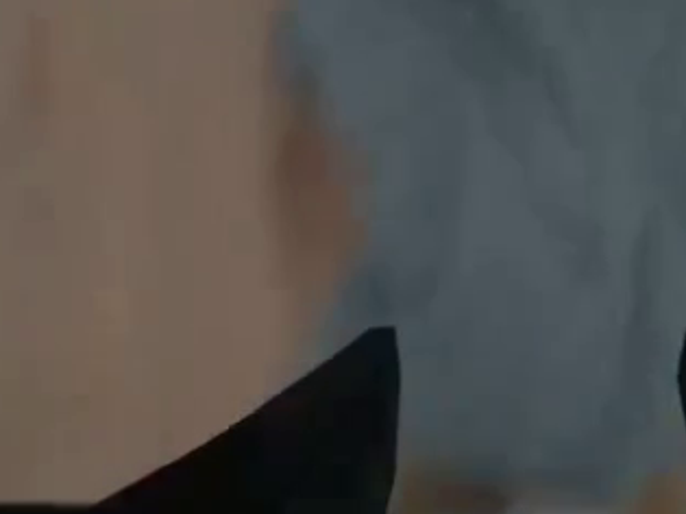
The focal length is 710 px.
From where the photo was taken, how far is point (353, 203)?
0.685ft

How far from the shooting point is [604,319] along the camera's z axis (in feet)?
0.584

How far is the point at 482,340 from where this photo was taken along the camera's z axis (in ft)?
0.620

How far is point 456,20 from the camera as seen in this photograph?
8.14 inches

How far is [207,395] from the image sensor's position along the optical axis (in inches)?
8.46

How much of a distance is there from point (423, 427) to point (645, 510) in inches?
2.38

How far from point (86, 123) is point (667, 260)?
0.610ft

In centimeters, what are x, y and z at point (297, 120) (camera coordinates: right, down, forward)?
(-1.3, -4.1, 22.0)

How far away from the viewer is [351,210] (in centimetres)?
20.8

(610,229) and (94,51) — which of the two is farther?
(94,51)

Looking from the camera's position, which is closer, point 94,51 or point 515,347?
point 515,347

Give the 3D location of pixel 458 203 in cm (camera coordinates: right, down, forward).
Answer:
(3.3, -1.5, 19.7)

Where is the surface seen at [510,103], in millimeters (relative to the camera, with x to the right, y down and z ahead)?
(48, -44, 197)

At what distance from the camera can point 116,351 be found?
0.228 metres

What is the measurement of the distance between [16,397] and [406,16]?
0.165m

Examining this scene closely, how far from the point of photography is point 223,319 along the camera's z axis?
0.217 m

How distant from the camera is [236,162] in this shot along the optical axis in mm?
224

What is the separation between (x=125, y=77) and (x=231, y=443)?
197mm

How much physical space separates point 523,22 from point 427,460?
0.126 m

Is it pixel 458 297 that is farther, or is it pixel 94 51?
pixel 94 51

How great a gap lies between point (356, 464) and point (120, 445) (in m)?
0.159
